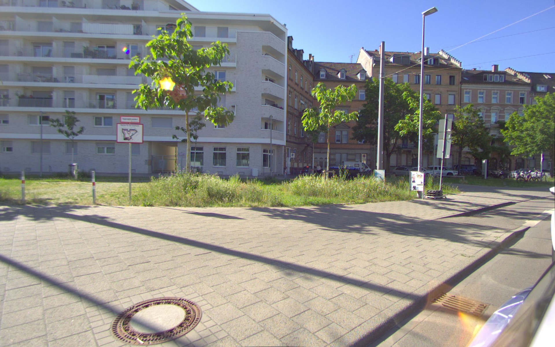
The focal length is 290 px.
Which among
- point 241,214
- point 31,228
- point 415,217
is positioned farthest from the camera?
point 415,217

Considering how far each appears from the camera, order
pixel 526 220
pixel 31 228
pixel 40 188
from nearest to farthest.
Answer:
pixel 31 228
pixel 526 220
pixel 40 188

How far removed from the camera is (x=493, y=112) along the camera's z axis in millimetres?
51045

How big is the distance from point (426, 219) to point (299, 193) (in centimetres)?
578

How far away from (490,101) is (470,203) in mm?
51156

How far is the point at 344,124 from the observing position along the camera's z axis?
49.6 meters

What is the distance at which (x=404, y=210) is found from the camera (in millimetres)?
9522

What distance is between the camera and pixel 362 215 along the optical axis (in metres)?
8.15

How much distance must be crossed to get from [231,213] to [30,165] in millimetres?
38288

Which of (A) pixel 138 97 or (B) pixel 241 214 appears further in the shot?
(A) pixel 138 97

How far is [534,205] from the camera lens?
12343mm

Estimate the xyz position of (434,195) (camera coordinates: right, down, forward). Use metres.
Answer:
(7.73, 1.16, 13.79)

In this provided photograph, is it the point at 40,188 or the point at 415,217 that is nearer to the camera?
the point at 415,217

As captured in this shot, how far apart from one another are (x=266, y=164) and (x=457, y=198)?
27742 mm

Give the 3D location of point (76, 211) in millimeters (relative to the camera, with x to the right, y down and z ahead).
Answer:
(-5005, 997, 7268)

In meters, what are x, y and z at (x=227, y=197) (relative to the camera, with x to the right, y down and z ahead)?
(-1.58, 0.91, 9.77)

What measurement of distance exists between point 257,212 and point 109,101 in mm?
33690

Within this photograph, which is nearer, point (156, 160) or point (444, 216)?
point (444, 216)

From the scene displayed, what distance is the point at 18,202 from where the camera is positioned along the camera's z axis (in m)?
8.24

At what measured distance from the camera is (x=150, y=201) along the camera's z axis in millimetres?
9290

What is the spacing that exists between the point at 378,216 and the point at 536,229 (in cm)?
412

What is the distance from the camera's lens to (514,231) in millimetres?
6771

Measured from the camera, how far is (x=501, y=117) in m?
51.1
